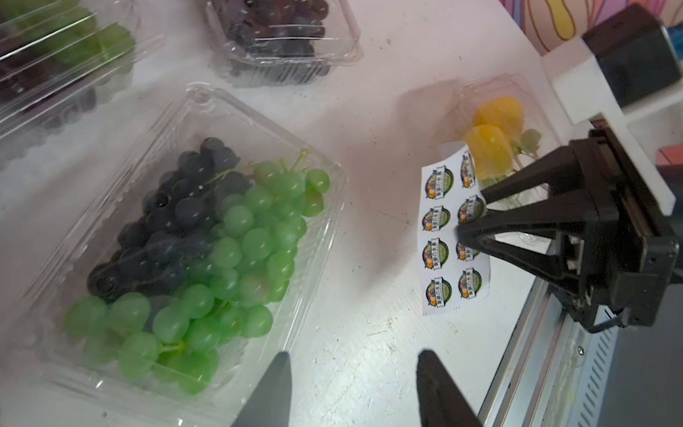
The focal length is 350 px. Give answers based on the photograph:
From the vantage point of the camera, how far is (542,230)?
0.214 meters

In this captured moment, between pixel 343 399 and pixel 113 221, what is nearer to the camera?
pixel 113 221

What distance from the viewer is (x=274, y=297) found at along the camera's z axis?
9.16 inches

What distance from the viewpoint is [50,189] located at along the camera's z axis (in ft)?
0.765

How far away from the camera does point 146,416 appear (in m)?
0.227

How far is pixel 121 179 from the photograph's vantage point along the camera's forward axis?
251mm

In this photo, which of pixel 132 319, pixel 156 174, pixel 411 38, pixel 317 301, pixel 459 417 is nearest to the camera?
pixel 459 417

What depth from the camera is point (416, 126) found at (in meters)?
0.398

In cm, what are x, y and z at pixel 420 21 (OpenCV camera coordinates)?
(11.2, -25.4, 46.1)

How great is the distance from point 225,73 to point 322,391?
263 mm

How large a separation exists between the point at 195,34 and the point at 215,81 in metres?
0.047

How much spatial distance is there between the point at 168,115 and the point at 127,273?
124mm

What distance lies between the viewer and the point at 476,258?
0.263m

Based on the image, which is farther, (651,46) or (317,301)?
(317,301)

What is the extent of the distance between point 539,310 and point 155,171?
0.416 m

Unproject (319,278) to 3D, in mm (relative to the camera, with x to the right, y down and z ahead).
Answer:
(-17, 48, 293)

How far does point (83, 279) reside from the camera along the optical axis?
0.229 meters

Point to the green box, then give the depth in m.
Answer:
(202, 247), 0.220 m
